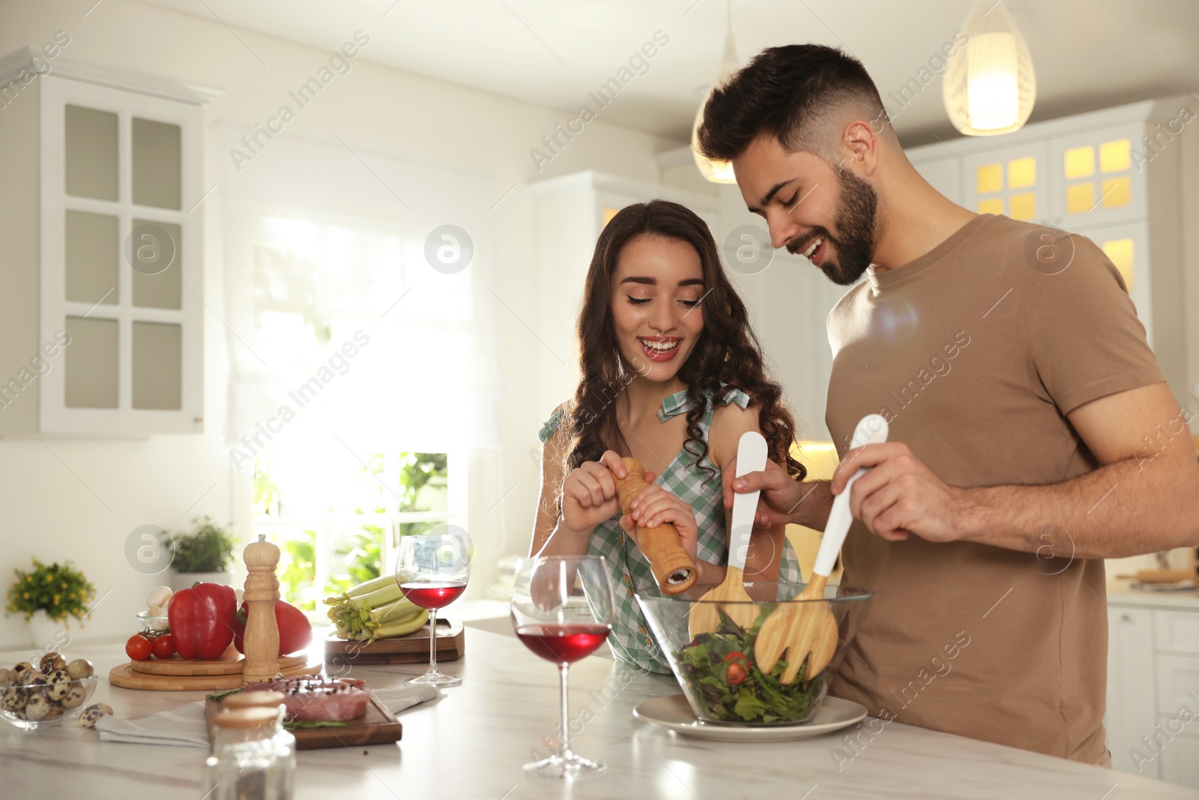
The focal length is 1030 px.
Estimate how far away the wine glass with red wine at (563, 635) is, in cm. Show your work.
Endpoints: (562, 556), (562, 777)
True size ≈ 21.1 cm
Apparent size = 777 − 556 = 221 px
Distance = focal length × true size / apparent size = 1030 × 21.1 / 221 = 98.3 cm
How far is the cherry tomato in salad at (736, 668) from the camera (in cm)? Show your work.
Endpoints: (735, 650), (735, 685)
True size ≈ 3.5 cm
Apparent size = 685 − 650 = 35 px
Distance = focal length × true size / apparent size = 1030 × 3.5 / 35 = 103.0 cm
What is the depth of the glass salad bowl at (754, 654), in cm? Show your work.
Endpoints: (638, 599), (870, 599)
True size ≈ 23.6 cm
Apparent size = 870 − 638 = 232 px
Distance = focal length × true size / apparent size = 1030 × 23.6 / 232 = 104.8 cm
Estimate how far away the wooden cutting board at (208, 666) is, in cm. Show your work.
Endpoints: (133, 670), (307, 653)
True size ≈ 24.2 cm
Apparent size = √((307 − 133)² + (670 − 653)²) = 175 px
Distance = focal length × true size / apparent size = 1030 × 24.2 / 175 = 142.4 cm
